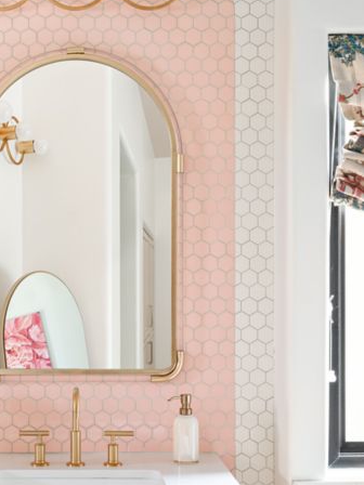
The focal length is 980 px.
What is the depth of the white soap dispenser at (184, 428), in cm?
258.0
